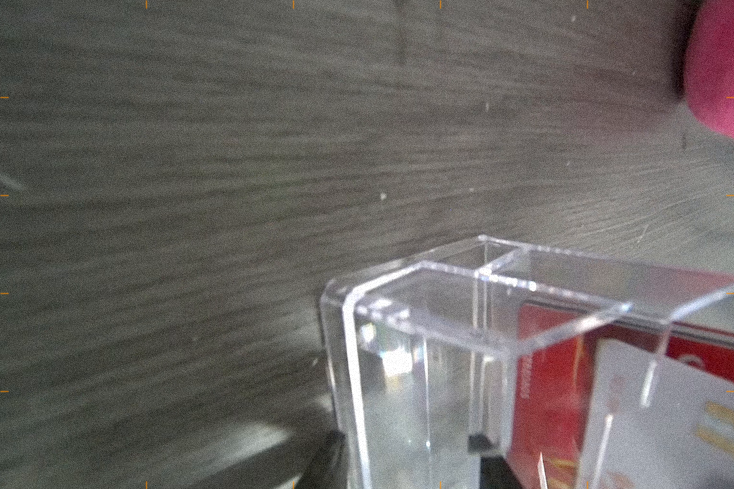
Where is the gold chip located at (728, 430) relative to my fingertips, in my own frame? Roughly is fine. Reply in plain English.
The move is 74 millimetres to the right, 25 millimetres up and 13 millimetres back.

